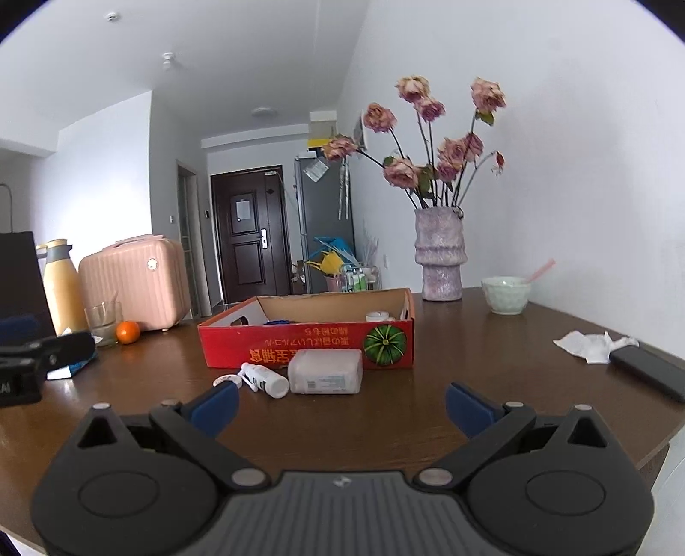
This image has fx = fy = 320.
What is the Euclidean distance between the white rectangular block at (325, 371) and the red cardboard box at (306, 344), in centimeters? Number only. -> 8.4
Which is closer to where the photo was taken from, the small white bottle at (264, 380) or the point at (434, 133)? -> small white bottle at (264, 380)
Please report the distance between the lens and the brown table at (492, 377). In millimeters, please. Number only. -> 373
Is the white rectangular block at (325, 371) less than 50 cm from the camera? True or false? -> true
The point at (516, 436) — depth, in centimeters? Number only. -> 6.9
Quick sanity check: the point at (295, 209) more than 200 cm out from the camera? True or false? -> true
